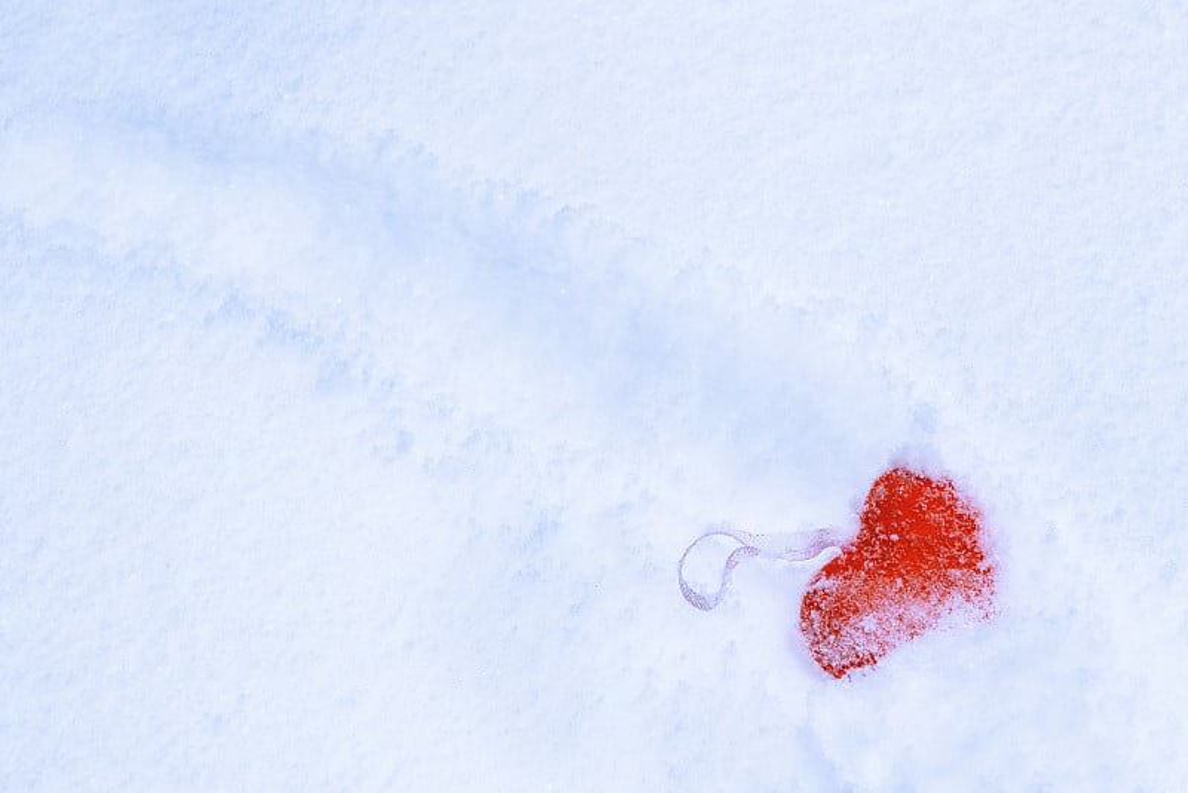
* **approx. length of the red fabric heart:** 93 millimeters
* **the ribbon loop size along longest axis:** 72 millimeters
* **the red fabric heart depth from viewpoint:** 680 millimeters
